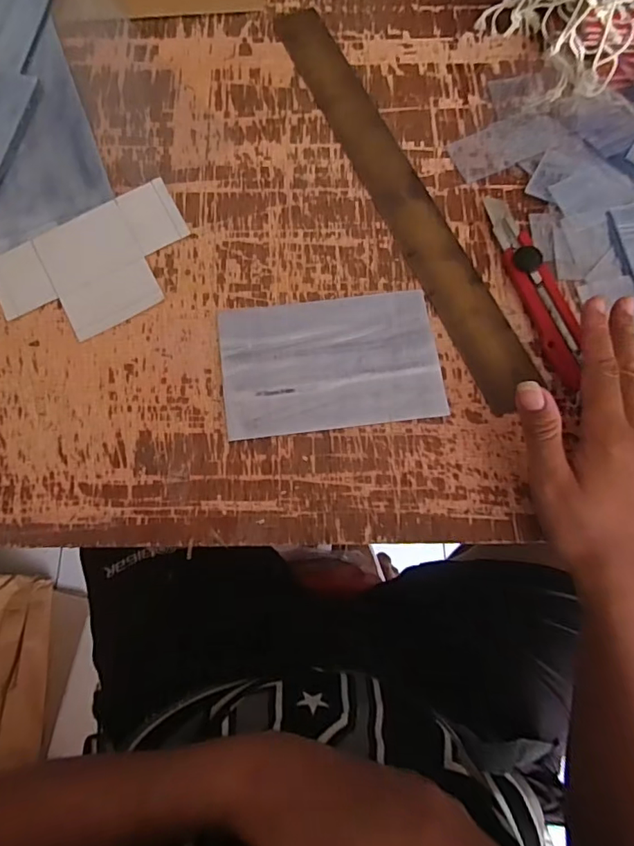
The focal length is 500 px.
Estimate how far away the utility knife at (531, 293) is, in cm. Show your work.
Edges: (492, 198), (574, 395)
Actual span across the line of sight ≈ 17.5 cm
Apparent span = √((574 − 492)² + (395 − 198)²) = 213 px
Depth = focal length × actual span / apparent span = 500 × 17.5 / 213 = 41.1 cm
